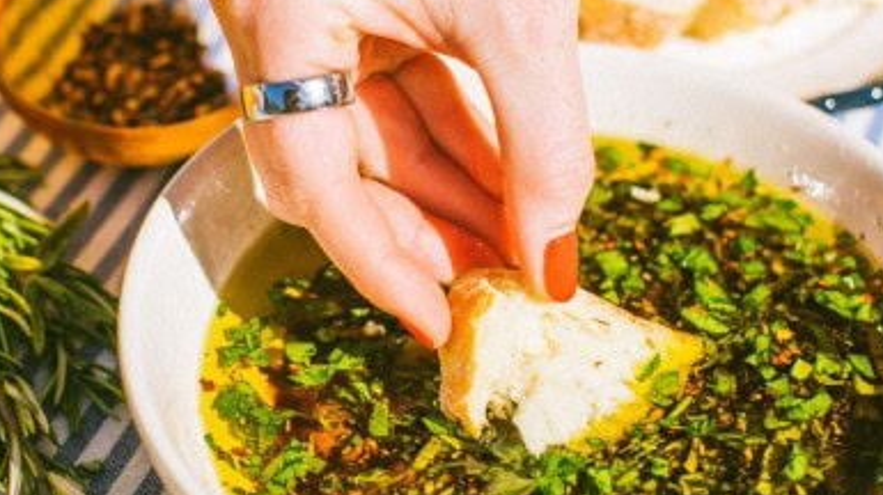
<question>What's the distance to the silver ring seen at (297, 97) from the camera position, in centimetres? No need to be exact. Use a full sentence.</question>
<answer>The z-distance from the camera to the silver ring seen at (297, 97) is 35 centimetres.</answer>
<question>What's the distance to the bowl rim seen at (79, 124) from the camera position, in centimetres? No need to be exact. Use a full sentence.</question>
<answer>The z-distance from the camera to the bowl rim seen at (79, 124) is 42 centimetres.</answer>
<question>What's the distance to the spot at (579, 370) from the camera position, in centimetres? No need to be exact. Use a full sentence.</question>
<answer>The z-distance from the camera to the spot at (579, 370) is 36 centimetres.</answer>
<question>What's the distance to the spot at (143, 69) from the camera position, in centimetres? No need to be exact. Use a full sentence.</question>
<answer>The z-distance from the camera to the spot at (143, 69) is 44 centimetres.</answer>
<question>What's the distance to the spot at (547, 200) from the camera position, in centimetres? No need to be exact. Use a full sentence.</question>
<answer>The z-distance from the camera to the spot at (547, 200) is 36 centimetres.</answer>
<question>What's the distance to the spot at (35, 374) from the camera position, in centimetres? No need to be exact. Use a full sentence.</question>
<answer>The z-distance from the camera to the spot at (35, 374) is 39 centimetres.</answer>
